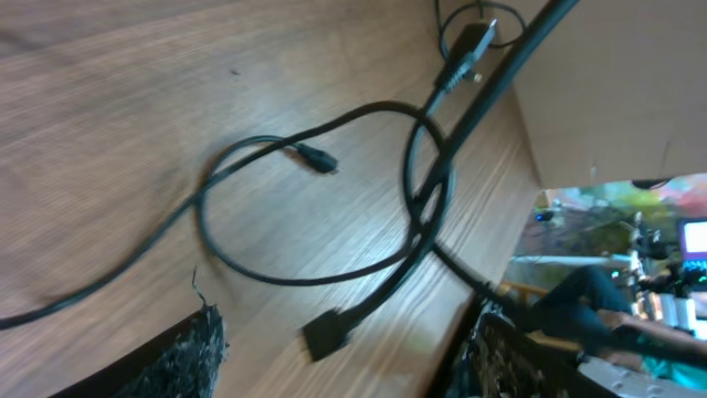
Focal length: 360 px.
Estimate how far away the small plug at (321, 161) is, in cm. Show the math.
True size ≈ 4.7 cm
Edges: (297, 145), (335, 171)
Apparent size = sqrt((335 - 297)^2 + (171 - 145)^2) = 46 px
Distance = focal length * true size / apparent size = 360 * 4.7 / 46 = 36.8 cm
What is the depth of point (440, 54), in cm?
54.9
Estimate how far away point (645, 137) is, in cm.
69.1
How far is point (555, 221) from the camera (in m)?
2.492
